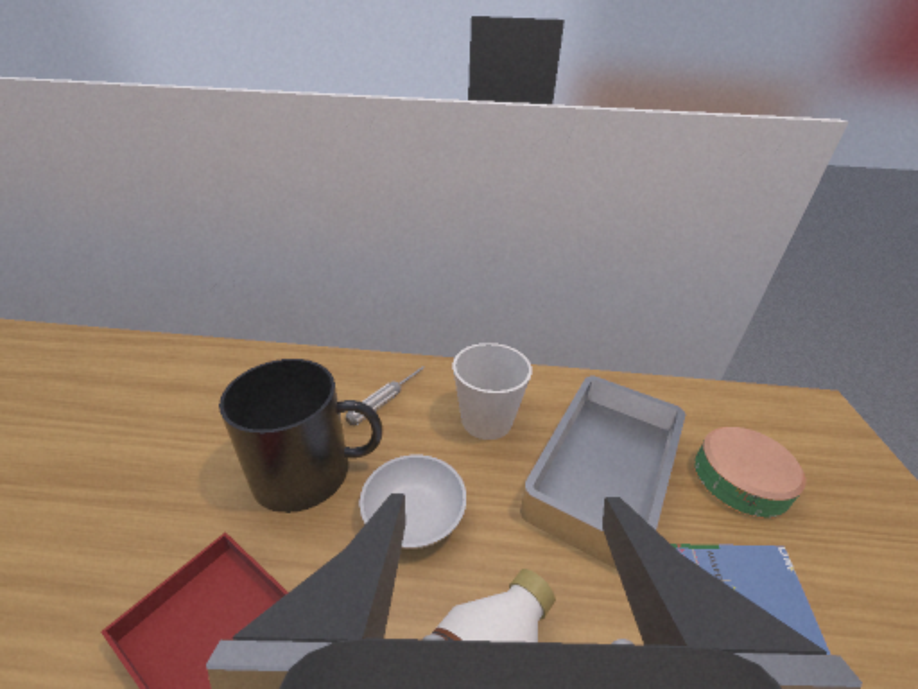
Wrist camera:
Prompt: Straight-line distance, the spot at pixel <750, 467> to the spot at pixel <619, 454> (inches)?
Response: About 4.4 in.

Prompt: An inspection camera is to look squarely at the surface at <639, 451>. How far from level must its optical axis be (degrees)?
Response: About 90°.

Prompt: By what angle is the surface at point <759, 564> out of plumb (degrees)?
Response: About 76°.

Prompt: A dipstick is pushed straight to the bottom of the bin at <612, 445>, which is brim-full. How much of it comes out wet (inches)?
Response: About 1.2 in.

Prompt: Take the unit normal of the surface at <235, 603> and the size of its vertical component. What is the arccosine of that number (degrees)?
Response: About 0°.

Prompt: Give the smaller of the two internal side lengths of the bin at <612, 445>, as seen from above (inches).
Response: About 3.6 in.

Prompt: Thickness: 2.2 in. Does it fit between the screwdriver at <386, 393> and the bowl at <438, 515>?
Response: Yes.

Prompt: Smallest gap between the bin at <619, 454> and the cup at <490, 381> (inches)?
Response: About 1.7 in.

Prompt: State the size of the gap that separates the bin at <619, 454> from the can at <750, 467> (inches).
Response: About 0.9 in.

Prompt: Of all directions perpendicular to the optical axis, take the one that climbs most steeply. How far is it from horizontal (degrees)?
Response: About 54°.

